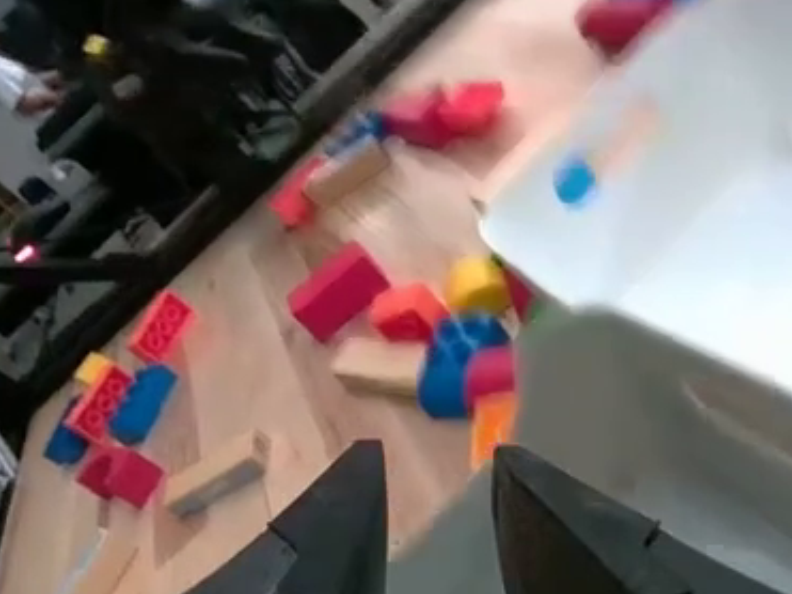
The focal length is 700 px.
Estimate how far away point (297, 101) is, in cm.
73.0
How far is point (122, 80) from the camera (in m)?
0.511
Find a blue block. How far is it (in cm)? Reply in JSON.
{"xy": [154, 383], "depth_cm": 54.3}
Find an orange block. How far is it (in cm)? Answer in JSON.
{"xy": [404, 308], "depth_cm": 36.8}
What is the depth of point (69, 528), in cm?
51.6
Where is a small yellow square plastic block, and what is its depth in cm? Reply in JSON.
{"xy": [477, 285], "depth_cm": 34.5}
